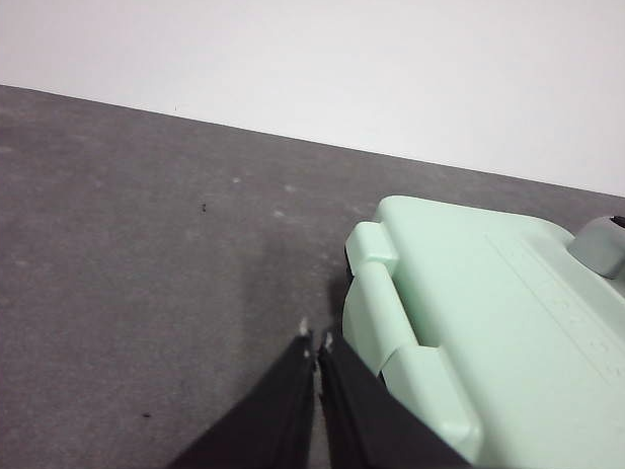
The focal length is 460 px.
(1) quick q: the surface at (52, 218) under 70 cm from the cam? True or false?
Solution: True
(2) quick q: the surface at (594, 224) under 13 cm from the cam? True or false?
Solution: False
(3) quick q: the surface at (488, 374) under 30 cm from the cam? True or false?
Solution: True
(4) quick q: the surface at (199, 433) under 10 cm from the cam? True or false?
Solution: False
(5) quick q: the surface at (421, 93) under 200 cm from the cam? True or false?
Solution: True
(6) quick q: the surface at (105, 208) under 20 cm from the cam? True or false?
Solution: False
